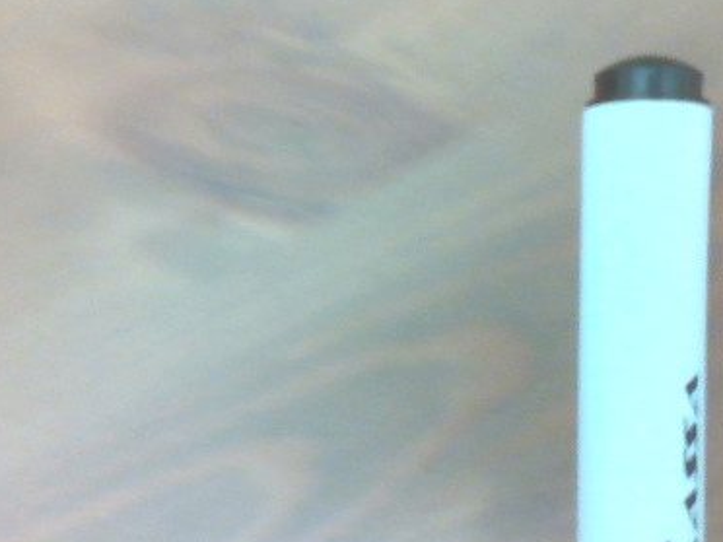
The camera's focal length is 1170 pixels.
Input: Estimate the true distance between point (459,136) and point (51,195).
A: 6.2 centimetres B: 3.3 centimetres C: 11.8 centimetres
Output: A
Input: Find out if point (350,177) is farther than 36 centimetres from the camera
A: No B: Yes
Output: A
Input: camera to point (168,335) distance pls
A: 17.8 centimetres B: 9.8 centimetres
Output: A
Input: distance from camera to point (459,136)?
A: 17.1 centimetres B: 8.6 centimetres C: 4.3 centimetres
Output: A
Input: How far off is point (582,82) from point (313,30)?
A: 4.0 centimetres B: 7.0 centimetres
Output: A
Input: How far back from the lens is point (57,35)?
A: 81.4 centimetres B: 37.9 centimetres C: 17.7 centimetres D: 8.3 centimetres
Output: C
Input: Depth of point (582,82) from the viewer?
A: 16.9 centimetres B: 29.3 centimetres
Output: A
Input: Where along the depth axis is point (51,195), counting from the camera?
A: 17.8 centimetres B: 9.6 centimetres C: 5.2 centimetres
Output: A
